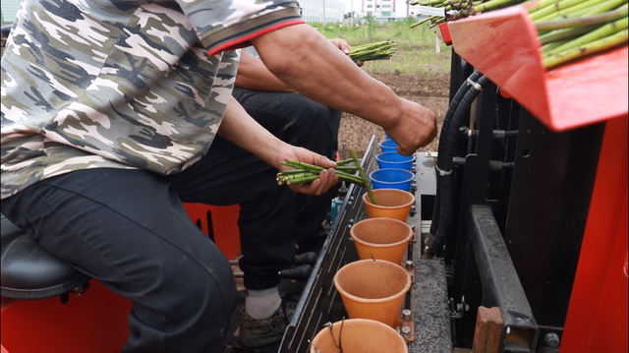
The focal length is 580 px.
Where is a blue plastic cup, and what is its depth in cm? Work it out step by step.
Pixel: (392, 179)
Endpoints: (370, 178), (414, 179)
Apparent size = sqrt((414 - 370)^2 + (179 - 178)^2) = 44 px
Actual size ≈ 11.3 cm
Distance = focal length * actual size / apparent size = 580 * 11.3 / 44 = 149.0 cm
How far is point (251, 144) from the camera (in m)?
1.12
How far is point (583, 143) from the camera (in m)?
0.80
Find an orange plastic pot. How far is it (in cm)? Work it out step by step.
Pixel: (372, 289)
Endpoints: (334, 277), (403, 299)
Apparent size = sqrt((403 - 334)^2 + (299 - 277)^2) = 72 px
Actual size ≈ 12.5 cm
Distance = focal length * actual size / apparent size = 580 * 12.5 / 72 = 100.7 cm
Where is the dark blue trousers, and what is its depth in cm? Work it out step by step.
Pixel: (306, 135)
Endpoints: (284, 93), (321, 245)
Apparent size = sqrt((321 - 284)^2 + (245 - 93)^2) = 156 px
Actual size ≈ 36.1 cm
Distance = focal length * actual size / apparent size = 580 * 36.1 / 156 = 134.2 cm
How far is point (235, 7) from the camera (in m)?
0.77
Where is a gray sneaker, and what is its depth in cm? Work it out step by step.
Pixel: (265, 325)
Endpoints: (240, 340), (296, 306)
Apparent size = sqrt((296 - 240)^2 + (340 - 306)^2) = 66 px
Actual size ≈ 13.3 cm
Distance = focal length * actual size / apparent size = 580 * 13.3 / 66 = 116.9 cm
